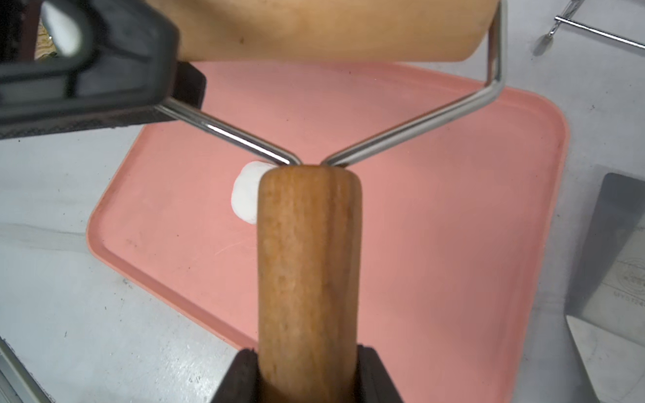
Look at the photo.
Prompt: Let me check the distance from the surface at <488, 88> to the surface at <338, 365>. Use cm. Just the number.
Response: 7.8

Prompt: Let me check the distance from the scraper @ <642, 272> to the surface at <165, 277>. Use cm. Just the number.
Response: 37.2

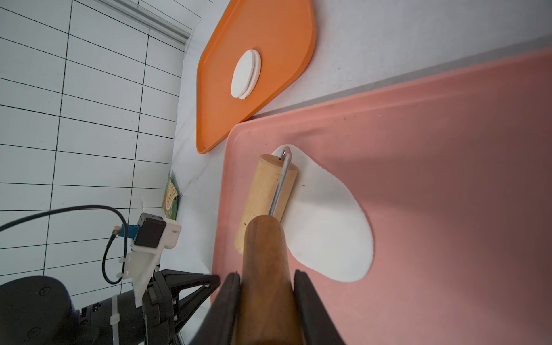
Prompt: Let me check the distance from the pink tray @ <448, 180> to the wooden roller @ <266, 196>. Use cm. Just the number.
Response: 12.3

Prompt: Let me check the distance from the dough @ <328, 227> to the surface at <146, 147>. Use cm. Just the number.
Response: 63.3

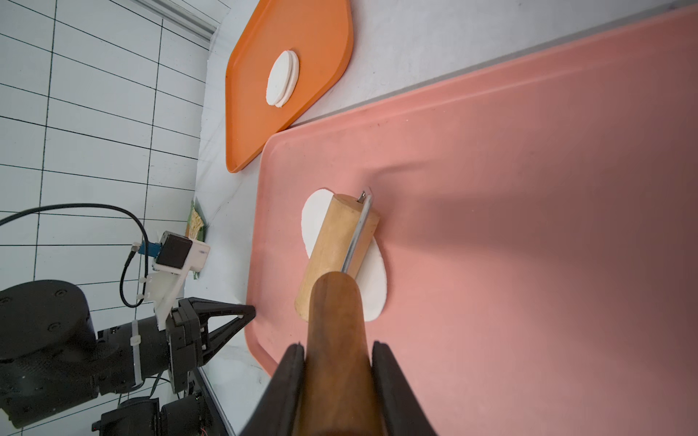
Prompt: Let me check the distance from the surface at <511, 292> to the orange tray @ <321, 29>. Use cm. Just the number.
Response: 28.8

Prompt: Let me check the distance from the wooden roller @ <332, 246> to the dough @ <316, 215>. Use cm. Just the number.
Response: 8.2

